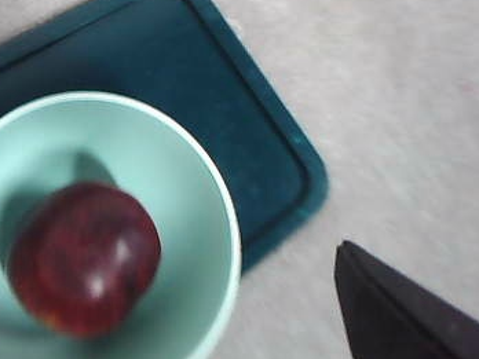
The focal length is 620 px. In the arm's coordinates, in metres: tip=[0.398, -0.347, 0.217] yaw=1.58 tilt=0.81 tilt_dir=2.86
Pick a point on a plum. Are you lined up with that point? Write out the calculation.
Plum: pixel (87, 259)
Where the gripper would land, going straight down: (67, 324)
Gap right in the image ≈ 0.004 m
Gap up in the image ≈ 0.023 m
Image right, in the arm's axes = (cos(yaw), sin(yaw)) = (cos(1.58), sin(1.58)) = (-0.009, 1.000)
Image up, in the arm's axes = (-sin(yaw), cos(yaw)) = (-1.000, -0.009)
Move = gap right × image right + gap up × image up = 0.004 × (-0.009, 1.000) + 0.023 × (-1.000, -0.009) = (-0.023, 0.004) m
Goal = tip + move = (0.398, -0.347) + (-0.023, 0.004) = (0.375, -0.343) m
Length of the move = √((-0.023)² + 0.004²) = 0.023 m
Lined up (within 0.02 m)? 0.023 ≥ 0.02, so no
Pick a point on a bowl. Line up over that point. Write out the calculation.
Bowl: pixel (215, 194)
Where the gripper would land, going straight down: (67, 324)
Gap right in the image ≈ 0.061 m
Gap up in the image ≈ 0.054 m
Image right, in the arm's axes = (cos(yaw), sin(yaw)) = (cos(1.58), sin(1.58)) = (-0.009, 1.000)
Image up, in the arm's axes = (-sin(yaw), cos(yaw)) = (-1.000, -0.009)
Move = gap right × image right + gap up × image up = 0.061 × (-0.009, 1.000) + 0.054 × (-1.000, -0.009) = (-0.055, 0.061) m
Goal = tip + move = (0.398, -0.347) + (-0.055, 0.061) = (0.343, -0.286) m
Length of the move = √((-0.055)² + 0.061²) = 0.082 m
Lined up before moving (within 0.02 m)? 0.082 ≥ 0.02, so no
